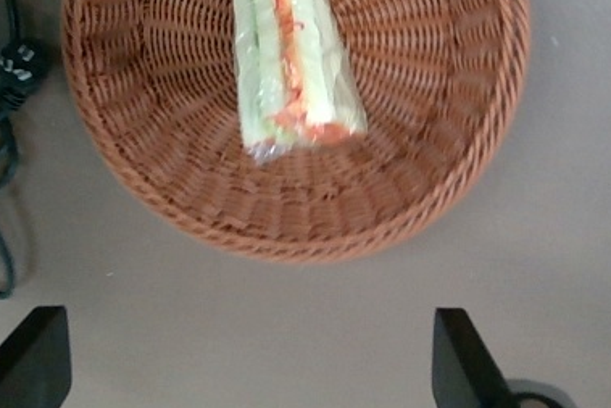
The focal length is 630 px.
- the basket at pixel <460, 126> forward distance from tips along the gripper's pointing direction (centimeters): 23.9
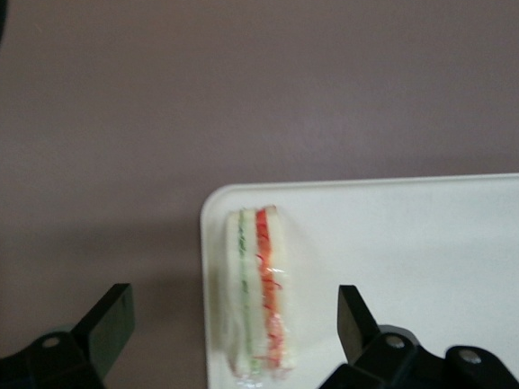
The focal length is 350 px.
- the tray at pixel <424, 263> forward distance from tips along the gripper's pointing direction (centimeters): 17.9
